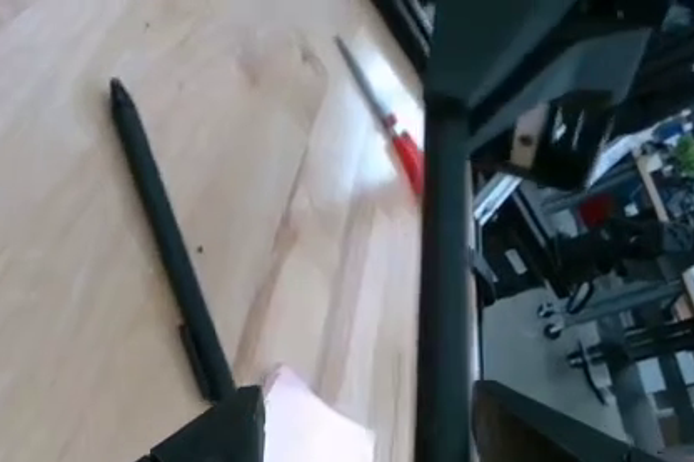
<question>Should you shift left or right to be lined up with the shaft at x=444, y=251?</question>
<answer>Right.</answer>
